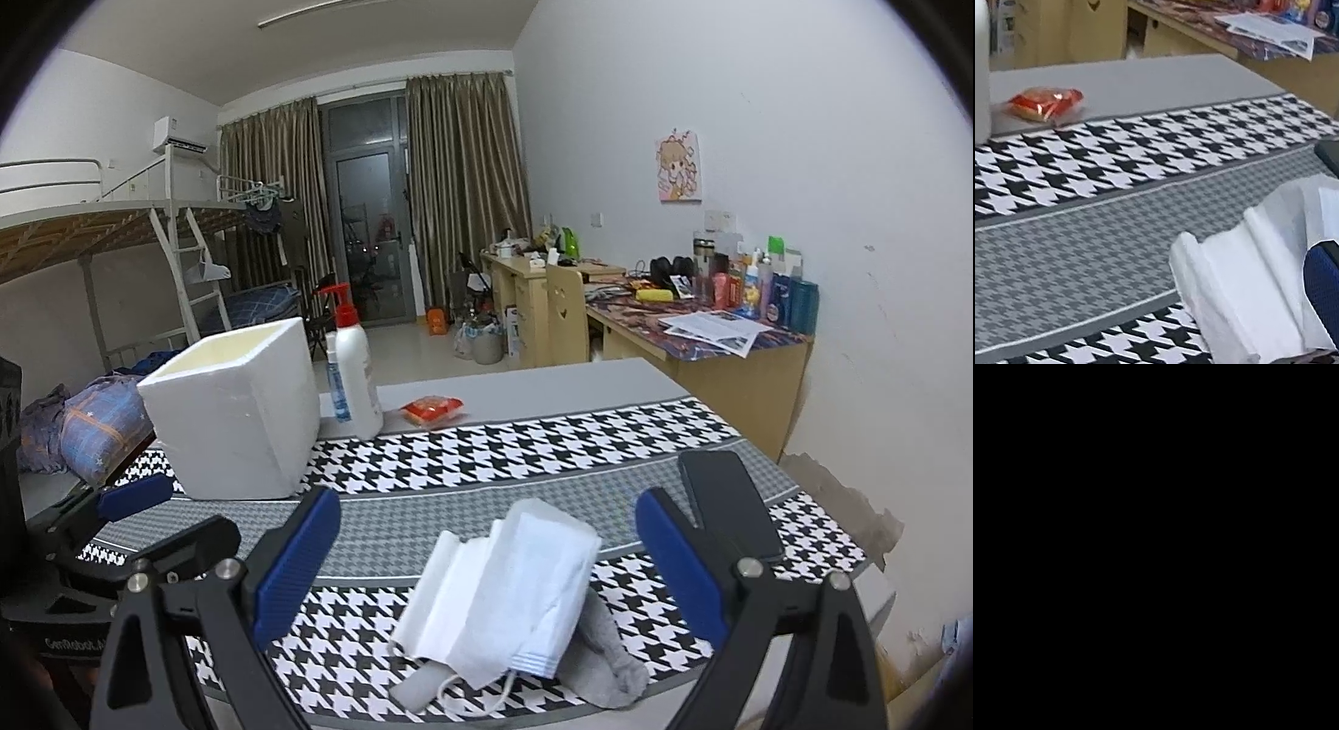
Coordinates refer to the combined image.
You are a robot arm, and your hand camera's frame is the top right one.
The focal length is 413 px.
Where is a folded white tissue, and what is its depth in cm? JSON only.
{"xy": [1236, 293], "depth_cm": 24.1}
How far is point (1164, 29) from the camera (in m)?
1.047
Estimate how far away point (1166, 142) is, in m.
0.445
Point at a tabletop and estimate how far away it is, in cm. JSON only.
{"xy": [1129, 76], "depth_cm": 59.1}
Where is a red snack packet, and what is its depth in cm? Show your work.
Pixel: (1046, 103)
Opposite edges: (1006, 106), (1079, 106)
Apparent size = 1079 - 1006 = 73 px
Physical size ≈ 8.2 cm
Depth = focal length × physical size / apparent size = 413 × 8.2 / 73 = 46.4 cm
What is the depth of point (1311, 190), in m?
0.243
